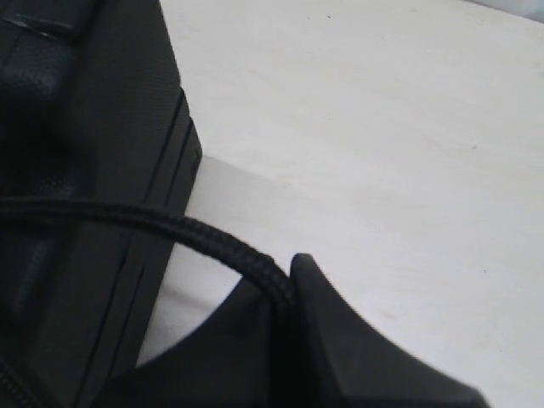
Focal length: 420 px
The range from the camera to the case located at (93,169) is 0.160 meters.
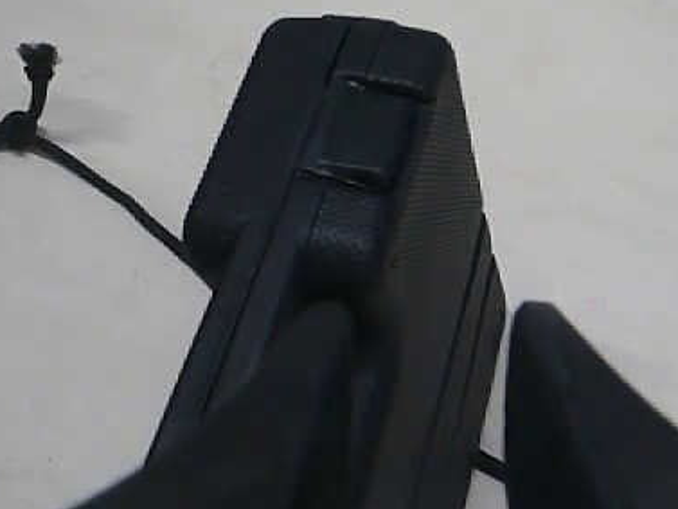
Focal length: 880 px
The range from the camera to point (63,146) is 0.538 meters.
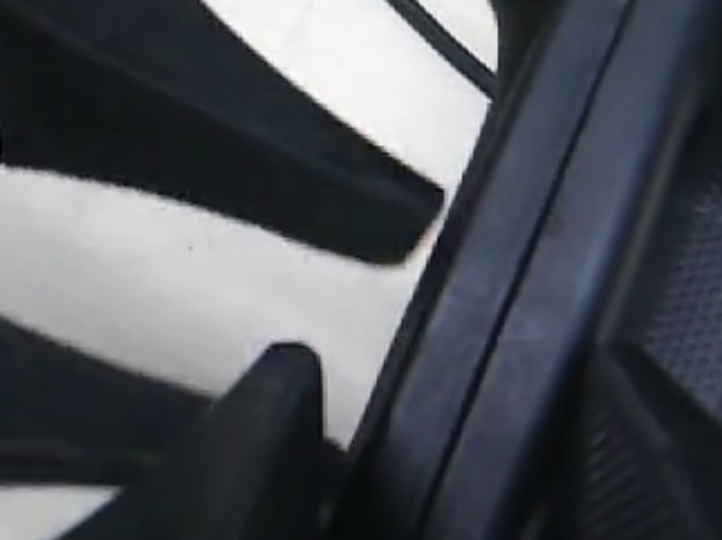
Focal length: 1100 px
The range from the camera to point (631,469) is 0.095 meters.
